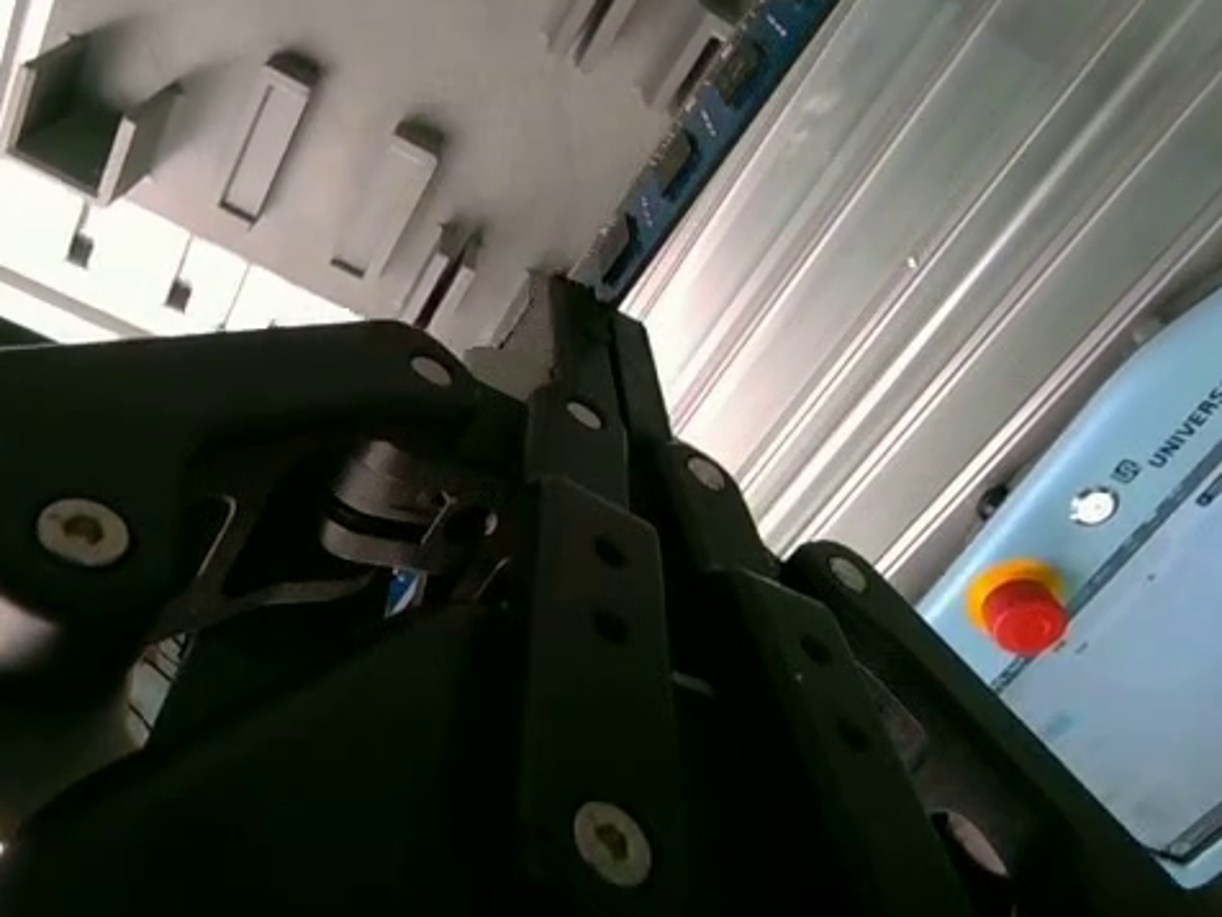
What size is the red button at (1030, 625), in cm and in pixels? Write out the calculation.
True span ~ 2.9 cm
Opposite edges: (997, 586), (1049, 647)
Span in the image = sqrt((1049 - 997)**2 + (647 - 586)**2) = 80 px
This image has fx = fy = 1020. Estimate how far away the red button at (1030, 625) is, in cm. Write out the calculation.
Depth = focal length * true span / span in the image = 1020 * 2.9 / 80 = 37.0 cm
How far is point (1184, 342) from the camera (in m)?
0.349
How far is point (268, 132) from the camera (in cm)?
34.1
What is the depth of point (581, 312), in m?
0.157
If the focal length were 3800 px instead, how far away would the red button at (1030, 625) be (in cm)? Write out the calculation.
Depth = focal length * true span / span in the image = 3800 * 2.9 / 80 = 137.8 cm
